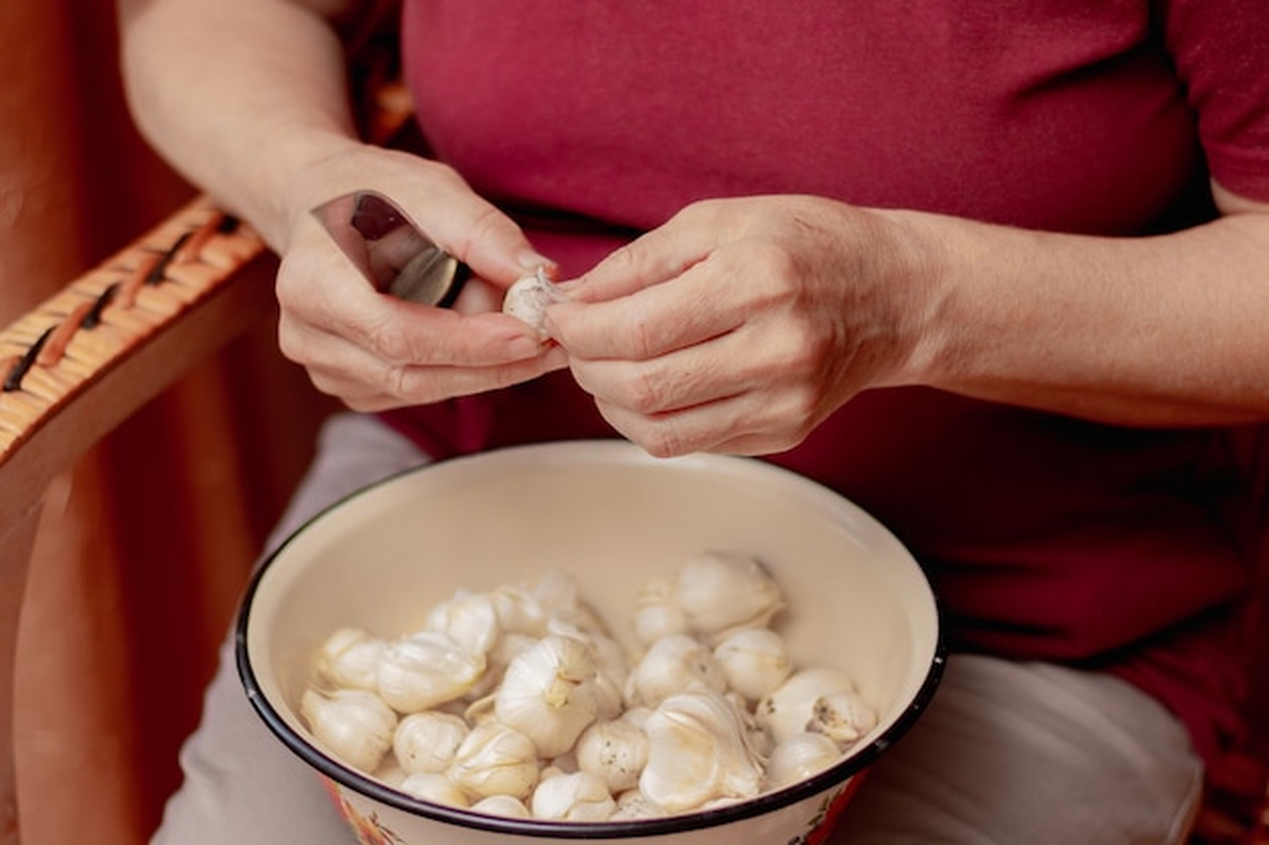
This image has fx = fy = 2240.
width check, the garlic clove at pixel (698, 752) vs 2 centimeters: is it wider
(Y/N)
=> Y.
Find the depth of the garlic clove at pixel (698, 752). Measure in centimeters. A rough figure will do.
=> 73
